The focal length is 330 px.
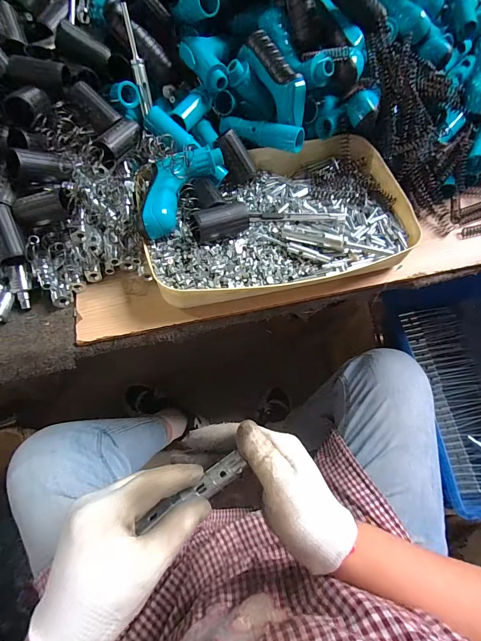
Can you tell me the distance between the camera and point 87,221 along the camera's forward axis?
38.8 centimetres

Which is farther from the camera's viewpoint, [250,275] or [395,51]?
[395,51]

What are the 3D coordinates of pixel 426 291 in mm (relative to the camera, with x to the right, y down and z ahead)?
(400, -62, 710)

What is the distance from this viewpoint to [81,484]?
43.2cm

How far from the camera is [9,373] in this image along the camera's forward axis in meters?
0.383

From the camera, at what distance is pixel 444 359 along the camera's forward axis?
67.4 cm

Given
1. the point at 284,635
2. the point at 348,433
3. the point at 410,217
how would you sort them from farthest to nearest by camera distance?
the point at 348,433 → the point at 410,217 → the point at 284,635

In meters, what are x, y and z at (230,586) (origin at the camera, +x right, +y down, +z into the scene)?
(-0.009, 0.239, 0.297)

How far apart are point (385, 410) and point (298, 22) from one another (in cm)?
53.9

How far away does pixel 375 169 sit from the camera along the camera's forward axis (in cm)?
46.3

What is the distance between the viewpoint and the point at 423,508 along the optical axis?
42.3 centimetres

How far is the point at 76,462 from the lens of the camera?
1.473 ft

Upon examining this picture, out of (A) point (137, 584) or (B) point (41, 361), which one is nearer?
(A) point (137, 584)

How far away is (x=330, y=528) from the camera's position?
0.802 feet

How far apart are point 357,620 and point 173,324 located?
0.300 meters

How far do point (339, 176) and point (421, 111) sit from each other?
127 millimetres

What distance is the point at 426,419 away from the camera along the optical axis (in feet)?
1.560

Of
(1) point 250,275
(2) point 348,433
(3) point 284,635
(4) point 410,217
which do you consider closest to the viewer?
(3) point 284,635

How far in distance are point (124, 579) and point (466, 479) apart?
619 mm

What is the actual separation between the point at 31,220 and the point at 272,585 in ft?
1.457

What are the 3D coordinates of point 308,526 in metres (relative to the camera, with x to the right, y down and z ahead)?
(0.049, 0.148, 0.238)

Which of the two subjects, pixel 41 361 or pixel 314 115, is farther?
pixel 314 115

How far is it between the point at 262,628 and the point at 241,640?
0.059ft
